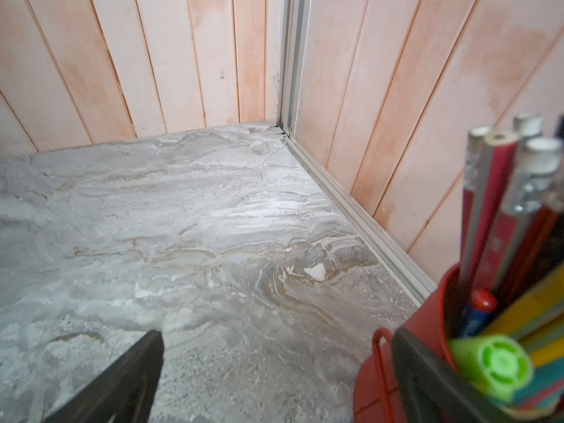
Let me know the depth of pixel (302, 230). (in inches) Roughly 11 inches.
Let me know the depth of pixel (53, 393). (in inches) Roughly 6 inches.
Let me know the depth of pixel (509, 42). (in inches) Roughly 8 inches.
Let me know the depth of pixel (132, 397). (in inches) Roughly 3 inches.
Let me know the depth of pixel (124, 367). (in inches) Roughly 3 inches.
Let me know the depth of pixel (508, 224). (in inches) Roughly 3 inches.
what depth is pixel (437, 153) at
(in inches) I'd estimate 10 inches.
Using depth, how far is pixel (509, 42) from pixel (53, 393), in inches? Approximately 16 inches.
